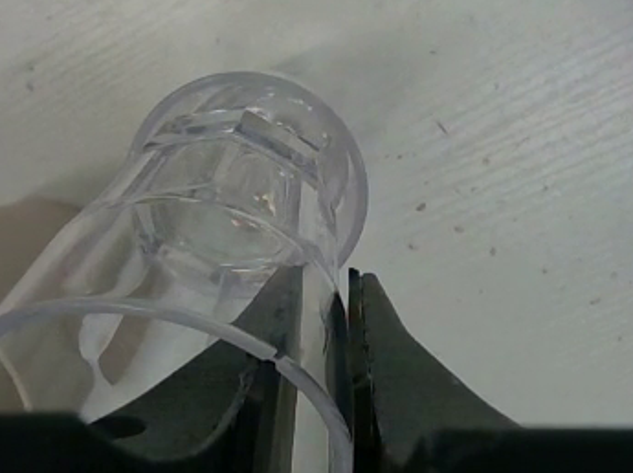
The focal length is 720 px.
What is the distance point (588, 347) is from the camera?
0.889ft

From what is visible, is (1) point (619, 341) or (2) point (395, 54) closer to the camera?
(2) point (395, 54)

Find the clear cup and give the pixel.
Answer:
(230, 195)

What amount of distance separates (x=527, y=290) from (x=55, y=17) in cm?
19.4

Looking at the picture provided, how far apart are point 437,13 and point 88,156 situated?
0.133 metres

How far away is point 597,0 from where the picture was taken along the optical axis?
0.228m

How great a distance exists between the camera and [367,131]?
25.0 cm

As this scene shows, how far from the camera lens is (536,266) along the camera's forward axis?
0.261 metres

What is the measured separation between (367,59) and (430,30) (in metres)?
0.023

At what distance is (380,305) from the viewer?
12.4 cm

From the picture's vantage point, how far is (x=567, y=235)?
0.256 meters

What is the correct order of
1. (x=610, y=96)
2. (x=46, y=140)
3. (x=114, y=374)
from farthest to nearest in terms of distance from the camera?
(x=46, y=140)
(x=610, y=96)
(x=114, y=374)

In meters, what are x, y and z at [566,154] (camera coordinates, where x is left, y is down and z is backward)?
(-0.088, -0.029, -0.246)

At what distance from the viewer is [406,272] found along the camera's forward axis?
10.49 inches

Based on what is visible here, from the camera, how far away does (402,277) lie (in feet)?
0.876

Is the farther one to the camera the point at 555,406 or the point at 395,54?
the point at 555,406

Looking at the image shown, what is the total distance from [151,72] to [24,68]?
0.147ft

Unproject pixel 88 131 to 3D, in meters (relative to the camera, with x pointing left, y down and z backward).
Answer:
(0.081, -0.038, -0.258)
